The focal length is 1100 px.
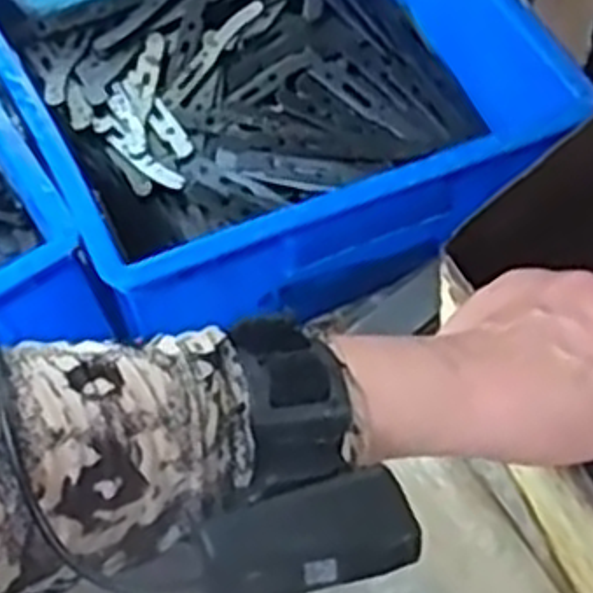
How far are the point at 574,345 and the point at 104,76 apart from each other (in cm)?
48.0

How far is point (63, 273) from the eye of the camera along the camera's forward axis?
0.600m

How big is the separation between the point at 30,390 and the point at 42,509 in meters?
0.036

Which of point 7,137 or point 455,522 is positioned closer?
point 455,522

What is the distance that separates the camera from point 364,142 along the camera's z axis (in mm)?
756

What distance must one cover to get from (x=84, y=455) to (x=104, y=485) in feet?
0.041

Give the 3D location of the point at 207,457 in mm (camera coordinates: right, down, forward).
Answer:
(-29, 53, 356)

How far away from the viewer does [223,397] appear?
35.8 centimetres

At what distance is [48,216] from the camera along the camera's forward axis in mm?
627

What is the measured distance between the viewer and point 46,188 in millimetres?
637

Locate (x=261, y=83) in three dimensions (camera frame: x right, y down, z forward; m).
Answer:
(-0.025, -0.151, 0.786)

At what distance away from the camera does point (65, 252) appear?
1.973ft

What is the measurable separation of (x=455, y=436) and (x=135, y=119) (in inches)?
17.30

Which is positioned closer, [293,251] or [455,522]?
[455,522]

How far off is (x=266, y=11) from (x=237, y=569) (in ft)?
1.809

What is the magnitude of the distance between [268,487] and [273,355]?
0.045 metres

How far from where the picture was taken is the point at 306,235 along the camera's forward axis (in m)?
0.618

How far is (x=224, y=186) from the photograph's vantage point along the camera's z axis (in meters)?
0.746

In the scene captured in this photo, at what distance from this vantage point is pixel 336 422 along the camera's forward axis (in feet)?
1.227

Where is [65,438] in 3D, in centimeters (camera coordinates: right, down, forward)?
(-6.9, 4.3, 32.9)
